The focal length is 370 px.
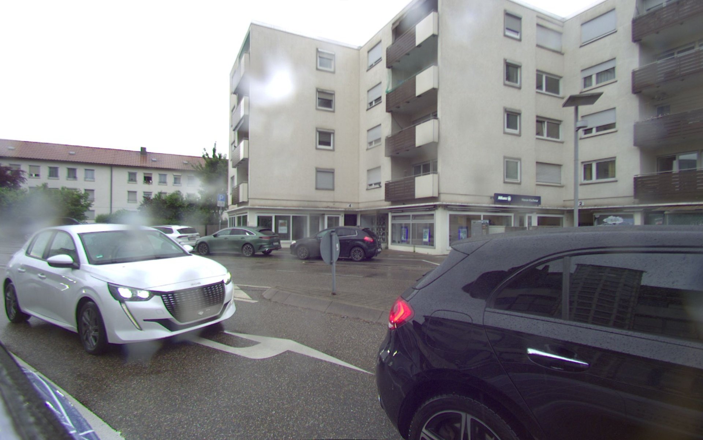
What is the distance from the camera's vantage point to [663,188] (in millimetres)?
18298

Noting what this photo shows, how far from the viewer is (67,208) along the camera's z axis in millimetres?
33435

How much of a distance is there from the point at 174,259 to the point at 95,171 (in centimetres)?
5438

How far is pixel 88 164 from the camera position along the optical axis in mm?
48123

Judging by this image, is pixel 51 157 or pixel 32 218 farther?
pixel 51 157

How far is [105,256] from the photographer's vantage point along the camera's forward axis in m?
4.77

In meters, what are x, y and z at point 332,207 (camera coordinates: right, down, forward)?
(-0.96, -0.78, 26.15)

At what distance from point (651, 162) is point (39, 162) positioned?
6136 cm

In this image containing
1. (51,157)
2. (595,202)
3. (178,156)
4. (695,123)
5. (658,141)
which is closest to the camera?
(695,123)

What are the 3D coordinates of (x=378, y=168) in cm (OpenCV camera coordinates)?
(220, -329, 2463)

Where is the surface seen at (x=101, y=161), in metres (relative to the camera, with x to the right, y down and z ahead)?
(-33.35, -7.63, 49.94)

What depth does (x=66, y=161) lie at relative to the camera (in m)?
47.5

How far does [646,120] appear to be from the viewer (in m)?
19.0

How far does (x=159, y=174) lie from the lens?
52.6m

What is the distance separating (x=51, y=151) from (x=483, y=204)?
55.8 meters

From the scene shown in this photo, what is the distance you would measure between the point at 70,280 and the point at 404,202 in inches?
739

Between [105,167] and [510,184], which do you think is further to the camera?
[105,167]

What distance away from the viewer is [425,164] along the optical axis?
2282 centimetres

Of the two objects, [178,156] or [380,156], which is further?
[178,156]

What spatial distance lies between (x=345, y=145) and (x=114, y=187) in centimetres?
3928

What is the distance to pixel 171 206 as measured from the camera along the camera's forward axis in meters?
35.9

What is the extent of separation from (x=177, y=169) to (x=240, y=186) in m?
30.9

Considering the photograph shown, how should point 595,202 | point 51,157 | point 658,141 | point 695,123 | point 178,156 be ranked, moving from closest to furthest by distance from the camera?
point 695,123
point 658,141
point 595,202
point 51,157
point 178,156
